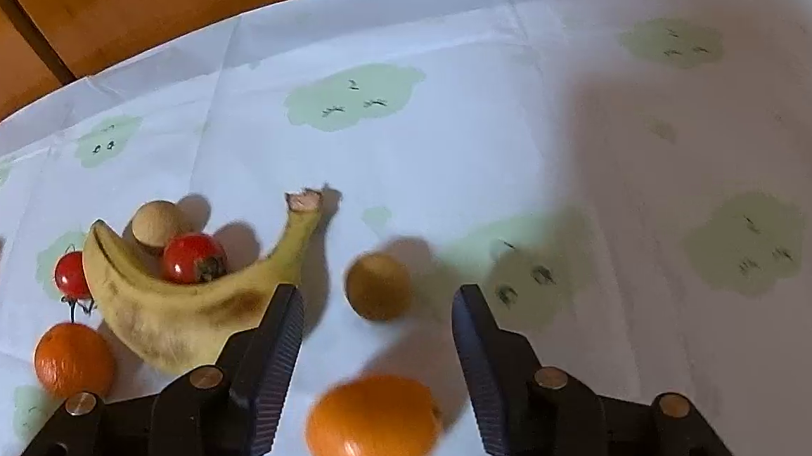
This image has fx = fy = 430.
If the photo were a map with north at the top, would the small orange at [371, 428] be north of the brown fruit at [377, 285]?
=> no
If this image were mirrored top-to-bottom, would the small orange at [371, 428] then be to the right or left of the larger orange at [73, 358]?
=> right
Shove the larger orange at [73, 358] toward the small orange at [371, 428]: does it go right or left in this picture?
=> right
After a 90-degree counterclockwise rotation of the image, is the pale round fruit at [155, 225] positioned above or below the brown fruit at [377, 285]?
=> below
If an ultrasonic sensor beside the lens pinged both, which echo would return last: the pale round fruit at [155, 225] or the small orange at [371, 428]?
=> the pale round fruit
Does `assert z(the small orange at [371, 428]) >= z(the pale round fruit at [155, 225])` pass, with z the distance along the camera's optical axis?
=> no
